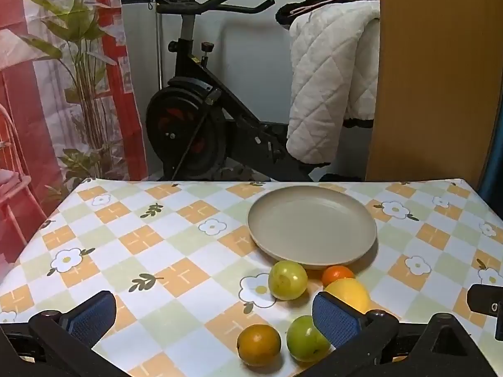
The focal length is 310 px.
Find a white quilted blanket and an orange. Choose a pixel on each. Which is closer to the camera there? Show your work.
White quilted blanket: pixel (333, 39), depth ~ 69.1 cm
Orange: pixel (257, 343), depth ~ 27.3 cm
Compare the depths: 27.3 < 69.1
Answer: orange
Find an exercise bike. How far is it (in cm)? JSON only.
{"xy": [191, 135], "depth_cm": 135.5}
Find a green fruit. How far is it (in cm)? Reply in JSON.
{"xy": [306, 343], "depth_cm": 26.9}
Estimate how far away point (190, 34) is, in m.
1.118
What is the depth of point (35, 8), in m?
0.647
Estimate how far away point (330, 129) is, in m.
0.832
